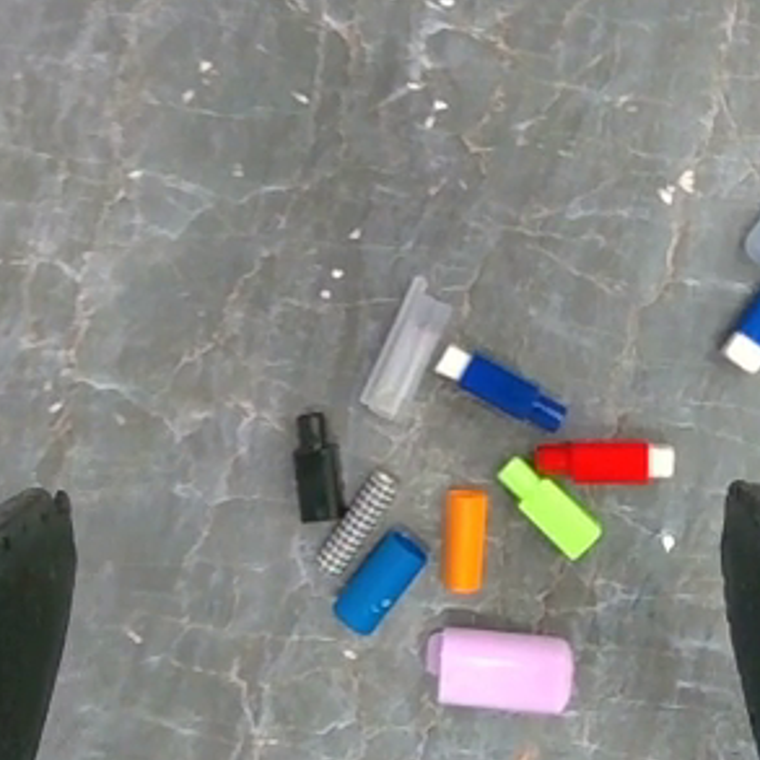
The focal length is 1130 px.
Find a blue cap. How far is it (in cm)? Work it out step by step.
Position in the image: (385, 574)
Endpoints: (346, 622), (414, 540)
Size in pixels = √((414 − 346)² + (622 − 540)²) = 107 px
Real size ≈ 3.3 cm
Distance = focal length × real size / size in pixels = 1130 × 3.3 / 107 = 34.9 cm
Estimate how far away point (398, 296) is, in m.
0.351
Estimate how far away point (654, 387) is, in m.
0.345
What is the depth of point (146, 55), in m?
0.355
